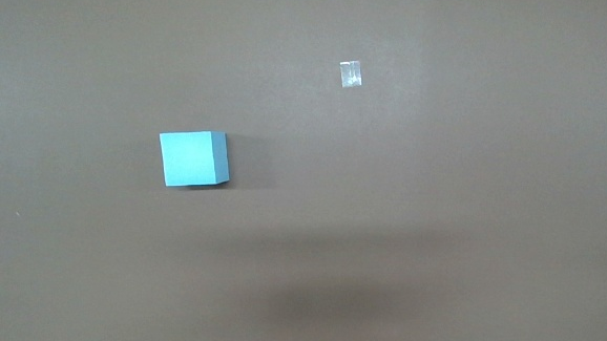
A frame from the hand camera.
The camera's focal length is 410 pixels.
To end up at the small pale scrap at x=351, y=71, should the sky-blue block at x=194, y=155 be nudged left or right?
Right.
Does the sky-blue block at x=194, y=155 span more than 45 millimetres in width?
Yes.
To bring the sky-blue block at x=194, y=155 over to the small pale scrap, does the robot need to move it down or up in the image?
Up.
